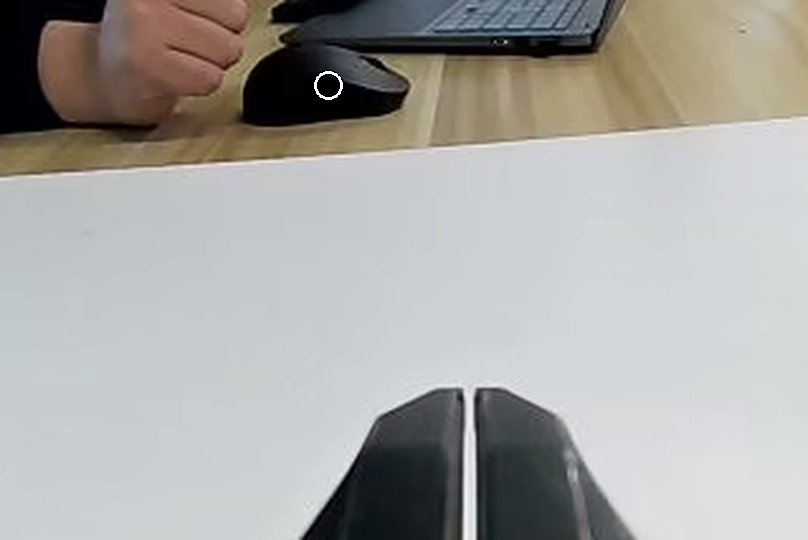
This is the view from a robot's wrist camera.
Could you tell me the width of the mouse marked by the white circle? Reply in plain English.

That'd be about 4.3 centimetres.

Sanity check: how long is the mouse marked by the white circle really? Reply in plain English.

Somewhere around 8.8 centimetres.

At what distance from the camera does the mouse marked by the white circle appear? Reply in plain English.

Its depth is about 42.2 centimetres.

